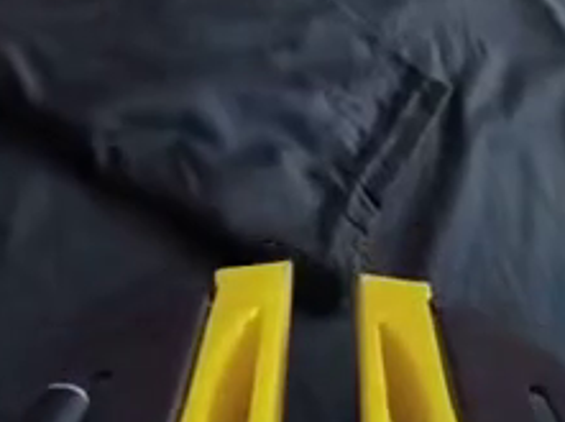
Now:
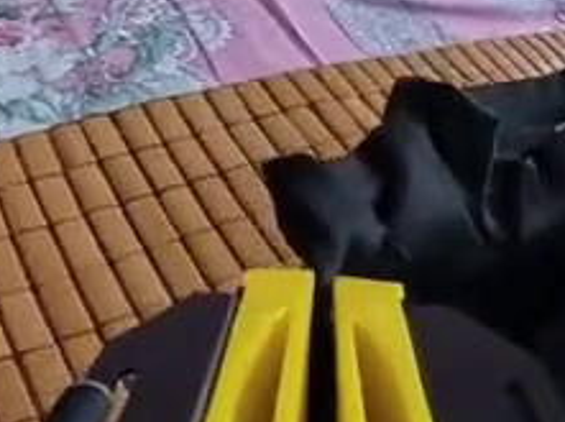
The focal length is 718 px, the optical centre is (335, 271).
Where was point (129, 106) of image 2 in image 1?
out of view
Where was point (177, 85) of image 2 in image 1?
out of view
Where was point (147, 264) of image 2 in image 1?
out of view
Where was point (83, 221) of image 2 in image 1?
out of view
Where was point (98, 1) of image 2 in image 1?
out of view
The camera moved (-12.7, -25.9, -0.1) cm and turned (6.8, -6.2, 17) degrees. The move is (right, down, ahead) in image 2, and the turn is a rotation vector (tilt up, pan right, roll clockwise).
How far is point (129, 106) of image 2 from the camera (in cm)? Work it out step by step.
Match in image 1: out of view, so can't triangulate
Depth by eye ~ 51.6 cm
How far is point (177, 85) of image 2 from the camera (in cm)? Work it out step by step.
Match in image 1: out of view, so can't triangulate
Depth by eye ~ 54.6 cm
